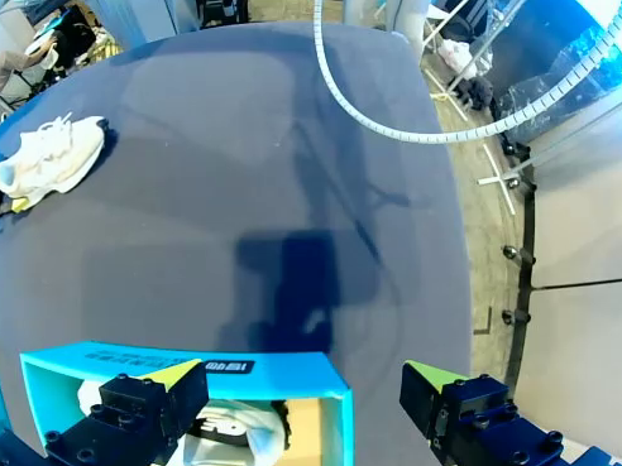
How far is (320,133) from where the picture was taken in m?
0.387

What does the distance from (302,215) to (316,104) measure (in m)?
0.195

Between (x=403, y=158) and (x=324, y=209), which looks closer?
(x=324, y=209)

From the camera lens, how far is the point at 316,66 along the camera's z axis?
42.6 centimetres

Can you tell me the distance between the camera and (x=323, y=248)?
13.57 inches

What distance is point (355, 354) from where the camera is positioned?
0.315 m

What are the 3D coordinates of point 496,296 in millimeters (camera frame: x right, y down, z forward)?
(1012, 311, 1172)

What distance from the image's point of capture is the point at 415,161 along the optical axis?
1.291ft

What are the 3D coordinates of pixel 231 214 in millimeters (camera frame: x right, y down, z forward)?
(-104, -26, 344)

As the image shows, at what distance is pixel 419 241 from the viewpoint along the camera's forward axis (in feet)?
1.184

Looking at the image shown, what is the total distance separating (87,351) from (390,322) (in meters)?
0.399

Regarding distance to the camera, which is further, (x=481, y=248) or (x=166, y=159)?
(x=481, y=248)

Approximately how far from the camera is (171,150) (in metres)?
0.360

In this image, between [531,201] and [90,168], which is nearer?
[90,168]

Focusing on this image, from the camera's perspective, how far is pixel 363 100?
0.414 m

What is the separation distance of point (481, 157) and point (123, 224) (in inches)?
69.23

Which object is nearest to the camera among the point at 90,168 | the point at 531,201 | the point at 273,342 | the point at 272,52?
the point at 273,342

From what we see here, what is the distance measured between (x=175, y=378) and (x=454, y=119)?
1.840 m

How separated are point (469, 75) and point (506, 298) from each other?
1541 millimetres

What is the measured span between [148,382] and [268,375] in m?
0.164

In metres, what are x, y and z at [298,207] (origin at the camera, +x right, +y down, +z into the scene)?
(-0.016, -0.034, 0.355)

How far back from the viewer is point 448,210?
1.245 feet

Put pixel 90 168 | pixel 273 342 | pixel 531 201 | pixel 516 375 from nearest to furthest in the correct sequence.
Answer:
1. pixel 273 342
2. pixel 90 168
3. pixel 516 375
4. pixel 531 201
